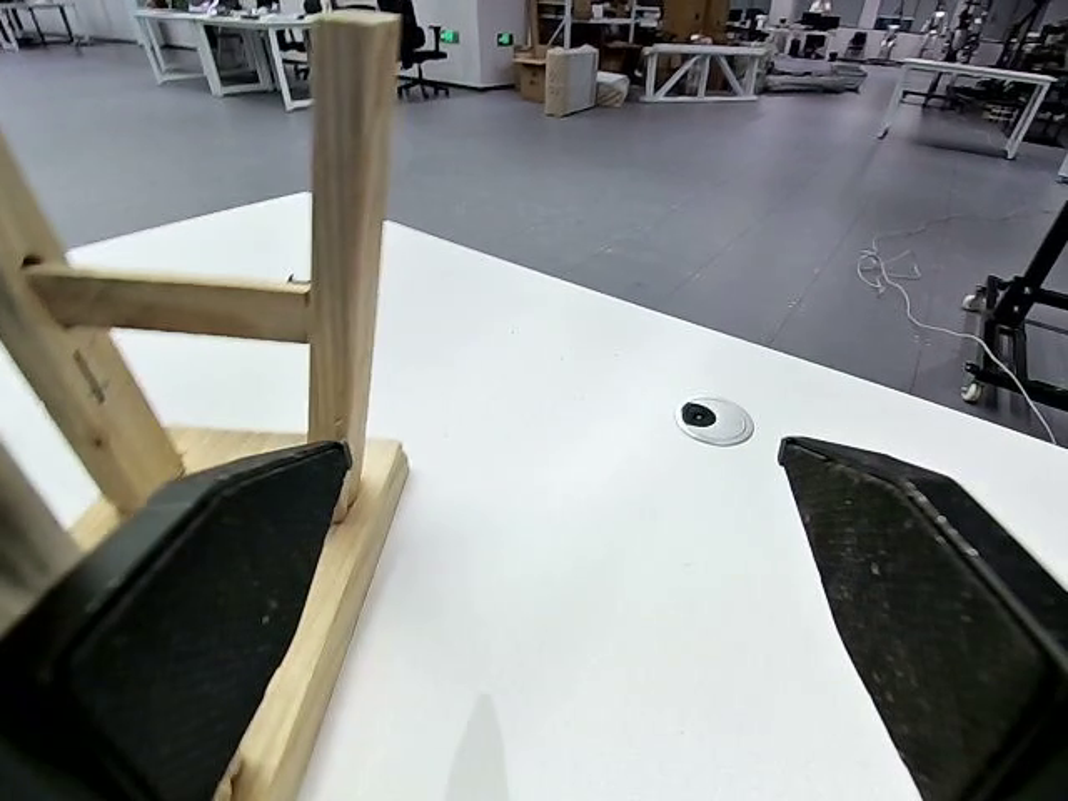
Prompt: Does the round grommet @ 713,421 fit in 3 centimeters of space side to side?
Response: no

